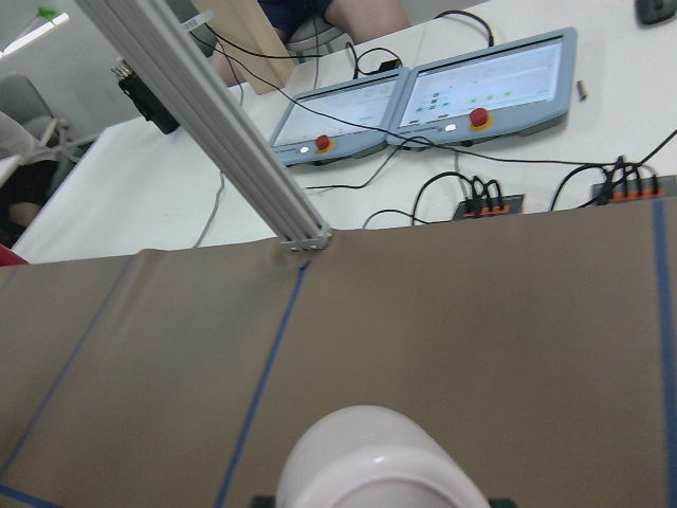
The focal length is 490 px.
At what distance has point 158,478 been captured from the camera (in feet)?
1.820

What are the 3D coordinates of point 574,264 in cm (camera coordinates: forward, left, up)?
(47.9, -23.0, -1.1)

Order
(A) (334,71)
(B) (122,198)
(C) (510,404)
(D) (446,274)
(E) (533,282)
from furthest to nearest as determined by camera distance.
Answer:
(B) (122,198)
(A) (334,71)
(D) (446,274)
(E) (533,282)
(C) (510,404)

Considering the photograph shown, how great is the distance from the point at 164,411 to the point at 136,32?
17.17 inches

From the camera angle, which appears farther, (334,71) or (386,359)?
(334,71)

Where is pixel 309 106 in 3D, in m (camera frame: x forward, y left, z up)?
(1.073, 0.067, 0.321)

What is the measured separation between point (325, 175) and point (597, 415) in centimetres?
66.0

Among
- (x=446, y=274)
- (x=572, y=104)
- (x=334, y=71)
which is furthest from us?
(x=334, y=71)

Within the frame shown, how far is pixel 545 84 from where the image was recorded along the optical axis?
76.3cm

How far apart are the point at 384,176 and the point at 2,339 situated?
77.8 cm

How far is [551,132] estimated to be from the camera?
0.733 meters

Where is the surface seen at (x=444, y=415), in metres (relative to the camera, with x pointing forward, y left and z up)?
(0.449, -0.096, -0.149)

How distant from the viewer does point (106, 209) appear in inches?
51.67

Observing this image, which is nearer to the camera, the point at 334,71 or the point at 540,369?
the point at 540,369

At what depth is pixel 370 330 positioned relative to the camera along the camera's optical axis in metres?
0.543

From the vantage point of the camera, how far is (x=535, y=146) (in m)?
0.732

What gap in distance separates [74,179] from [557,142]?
1444mm

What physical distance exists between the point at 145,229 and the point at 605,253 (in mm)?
981

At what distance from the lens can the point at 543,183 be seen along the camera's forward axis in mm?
684

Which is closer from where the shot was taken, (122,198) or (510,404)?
(510,404)

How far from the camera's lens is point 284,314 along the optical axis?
2.029 feet

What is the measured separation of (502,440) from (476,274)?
17.5 cm

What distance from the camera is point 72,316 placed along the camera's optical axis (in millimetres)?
852
